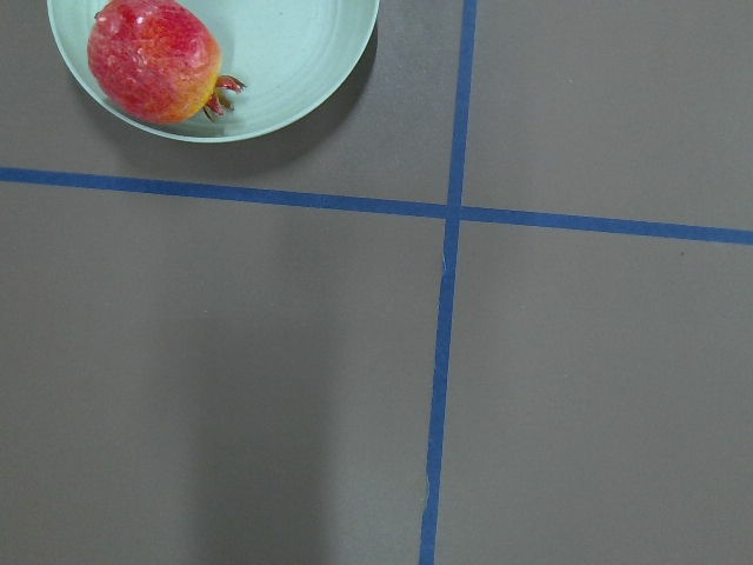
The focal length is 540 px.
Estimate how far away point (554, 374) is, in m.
0.38
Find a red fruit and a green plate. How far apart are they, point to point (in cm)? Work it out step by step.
Red fruit: at (155, 59), depth ≈ 31.5 cm
Green plate: at (294, 50), depth ≈ 38.8 cm
Offset across the image ≈ 7.9 cm
Depth offset = 38.8 − 31.5 = 7.3 cm
Straight-line distance = √(offset across the image² + depth offset²) = √(7.9² + 7.3²) = 10.8 cm
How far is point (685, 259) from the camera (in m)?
0.39
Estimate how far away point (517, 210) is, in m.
0.39
